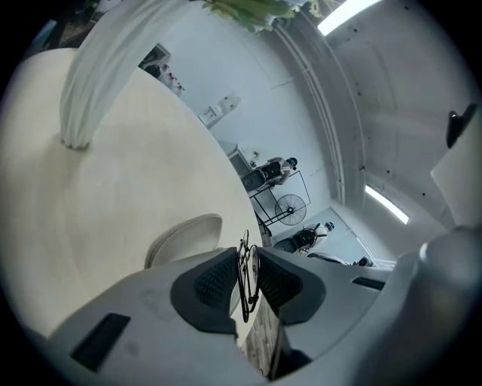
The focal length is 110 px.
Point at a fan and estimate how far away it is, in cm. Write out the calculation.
Location: (290, 209)
Endpoints: (275, 209), (306, 209)
Apparent size = 306 − 275 = 31 px
Real size ≈ 79.4 cm
Distance from the camera = focal length × real size / apparent size = 110 × 79.4 / 31 = 281.7 cm
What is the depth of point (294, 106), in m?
2.132
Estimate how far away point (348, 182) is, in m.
2.865
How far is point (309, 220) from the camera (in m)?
3.448
